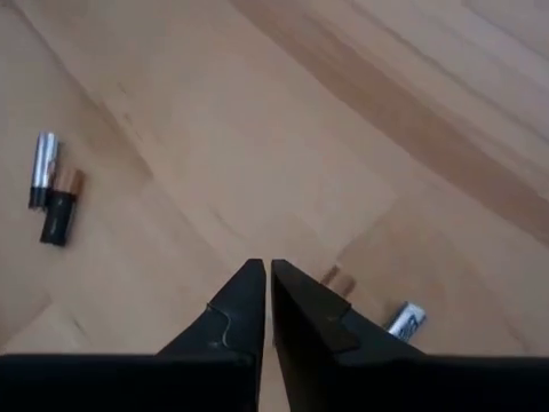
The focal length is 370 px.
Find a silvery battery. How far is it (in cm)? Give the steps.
Pixel: (47, 144)
Edges: (38, 208), (49, 132)
Size in the image = √((49 − 38)² + (208 − 132)²) = 77 px
Physical size ≈ 5.0 cm
Distance from the camera = focal length × physical size ÷ size in the image = 370 × 5.0 ÷ 77 = 24.0 cm
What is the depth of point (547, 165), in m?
0.178
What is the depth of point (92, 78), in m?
0.255
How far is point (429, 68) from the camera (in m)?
0.204
